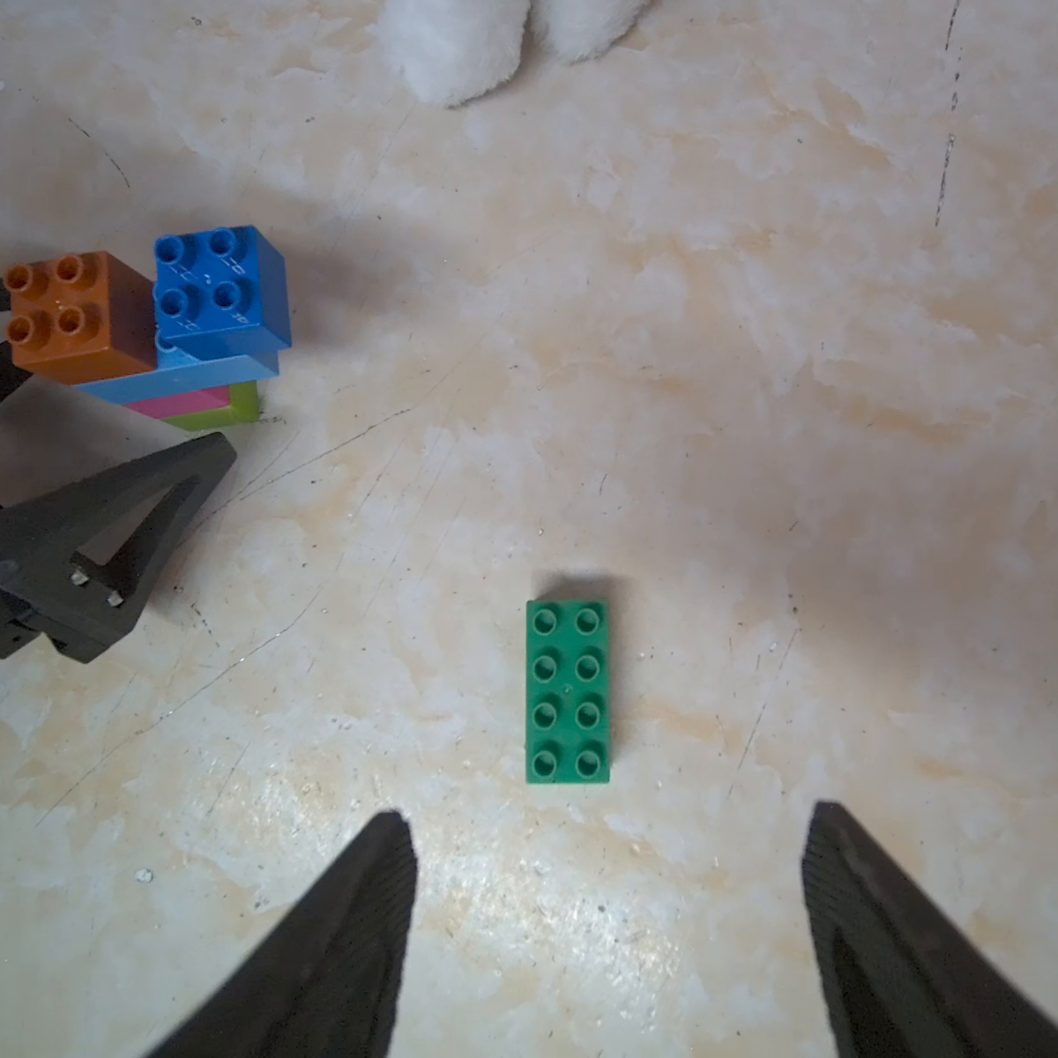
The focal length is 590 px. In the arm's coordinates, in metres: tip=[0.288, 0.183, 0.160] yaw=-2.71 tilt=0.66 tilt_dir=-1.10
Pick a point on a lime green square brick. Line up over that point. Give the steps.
Lime green square brick: at (238, 407)
Spot straight below the gripper: (610, 735)
Offset right in the image ~ -0.156 m
Offset up in the image ~ 0.120 m
Image right, in the arm's axes = (cos(yaw), sin(yaw)) = (cos(-2.71), sin(-2.71)) = (-0.908, -0.418)
Image up, in the arm's axes = (-sin(yaw), cos(yaw)) = (0.418, -0.908)
Move = offset right * image right + offset up * image up = -0.156 * (-0.908, -0.418) + 0.120 * (0.418, -0.908) = (0.192, -0.044) m
Target = tip + move = (0.288, 0.183) + (0.192, -0.044) = (0.480, 0.139) m
Length of the move = sqrt(0.192**2 + (-0.044)**2) = 0.197 m
Lined up to begin with (within 0.02 m)? 0.197 >= 0.02, so no
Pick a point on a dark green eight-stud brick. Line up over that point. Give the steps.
Dark green eight-stud brick: at (566, 693)
Spot straight below the gripper: (610, 735)
Offset right in the image ~ -0.017 m
Offset up in the image ~ 0.015 m
Image right, in the arm's axes = (cos(yaw), sin(yaw)) = (cos(-2.71), sin(-2.71)) = (-0.908, -0.418)
Image up, in the arm's axes = (-sin(yaw), cos(yaw)) = (0.418, -0.908)
Move = offset right * image right + offset up * image up = -0.017 * (-0.908, -0.418) + 0.015 * (0.418, -0.908) = (0.022, -0.007) m
Target = tip + move = (0.288, 0.183) + (0.022, -0.007) = (0.310, 0.176) m
Length of the move = sqrt(0.022**2 + (-0.007)**2) = 0.023 m
Lined up to begin with (within 0.02 m)? 0.023 >= 0.02, so no
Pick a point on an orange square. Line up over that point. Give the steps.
Orange square: at (66, 317)
Spot straight below the gripper: (610, 735)
Offset right in the image ~ -0.173 m
Offset up in the image ~ 0.125 m
Image right, in the arm's axes = (cos(yaw), sin(yaw)) = (cos(-2.71), sin(-2.71)) = (-0.908, -0.418)
Image up, in the arm's axes = (-sin(yaw), cos(yaw)) = (0.418, -0.908)
Move = offset right * image right + offset up * image up = -0.173 * (-0.908, -0.418) + 0.125 * (0.418, -0.908) = (0.209, -0.041) m
Target = tip + move = (0.288, 0.183) + (0.209, -0.041) = (0.497, 0.142) m
Length of the move = sqrt(0.209**2 + (-0.041)**2) = 0.213 m
Lined up to begin with (within 0.02 m)? 0.213 >= 0.02, so no
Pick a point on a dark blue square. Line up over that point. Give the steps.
Dark blue square: at (221, 289)
Spot straight below the gripper: (610, 735)
Offset right in the image ~ -0.123 m
Offset up in the image ~ 0.134 m
Image right, in the arm's axes = (cos(yaw), sin(yaw)) = (cos(-2.71), sin(-2.71)) = (-0.908, -0.418)
Image up, in the arm's axes = (-sin(yaw), cos(yaw)) = (0.418, -0.908)
Move = offset right * image right + offset up * image up = -0.123 * (-0.908, -0.418) + 0.134 * (0.418, -0.908) = (0.168, -0.070) m
Target = tip + move = (0.288, 0.183) + (0.168, -0.070) = (0.456, 0.113) m
Length of the move = sqrt(0.168**2 + (-0.070)**2) = 0.182 m
Lined up to begin with (within 0.02 m)? 0.182 >= 0.02, so no
